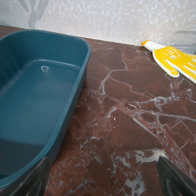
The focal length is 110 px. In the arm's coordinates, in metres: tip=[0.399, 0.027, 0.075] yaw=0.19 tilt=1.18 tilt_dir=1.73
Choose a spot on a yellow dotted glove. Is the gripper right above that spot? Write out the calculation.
Yellow dotted glove: pixel (183, 64)
Going straight down, the gripper lands at: (99, 175)
Error right in the picture ~ 0.233 m
Error up in the picture ~ 0.255 m
Picture right, in the arm's axes = (cos(yaw), sin(yaw)) = (cos(0.19), sin(0.19)) = (0.982, 0.189)
Picture up, in the arm's axes = (-sin(yaw), cos(yaw)) = (-0.189, 0.982)
Move = error right * picture right + error up * picture up = 0.233 * (0.982, 0.189) + 0.255 * (-0.189, 0.982) = (0.181, 0.294) m
New position = tip + move = (0.399, 0.027) + (0.181, 0.294) = (0.580, 0.321) m
Length of the move = sqrt(0.181**2 + 0.294**2) = 0.345 m
Lined up (within 0.02 m)? 0.345 >= 0.02, so no
